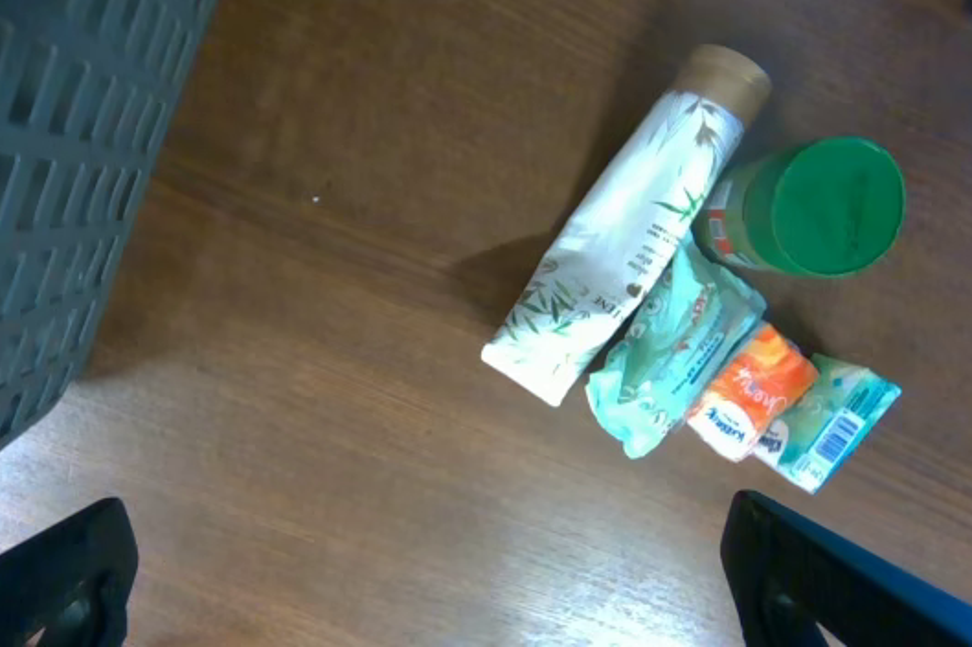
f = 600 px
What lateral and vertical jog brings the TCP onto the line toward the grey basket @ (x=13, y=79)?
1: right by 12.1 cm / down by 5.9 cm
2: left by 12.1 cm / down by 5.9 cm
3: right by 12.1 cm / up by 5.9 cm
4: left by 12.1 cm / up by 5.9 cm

4: left by 12.1 cm / up by 5.9 cm

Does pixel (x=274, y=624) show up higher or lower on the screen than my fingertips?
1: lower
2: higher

1: lower

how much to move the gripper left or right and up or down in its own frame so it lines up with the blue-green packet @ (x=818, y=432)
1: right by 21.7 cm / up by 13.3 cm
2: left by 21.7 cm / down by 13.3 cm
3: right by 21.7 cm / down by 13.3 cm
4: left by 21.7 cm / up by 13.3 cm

3: right by 21.7 cm / down by 13.3 cm

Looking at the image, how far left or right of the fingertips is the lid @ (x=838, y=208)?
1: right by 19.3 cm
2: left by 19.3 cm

1: right by 19.3 cm

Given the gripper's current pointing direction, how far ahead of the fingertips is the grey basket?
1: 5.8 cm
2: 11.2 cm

2: 11.2 cm

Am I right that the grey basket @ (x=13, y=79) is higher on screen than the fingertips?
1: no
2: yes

2: yes

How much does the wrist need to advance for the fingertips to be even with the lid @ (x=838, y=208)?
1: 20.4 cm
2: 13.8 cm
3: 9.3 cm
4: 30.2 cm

1: 20.4 cm

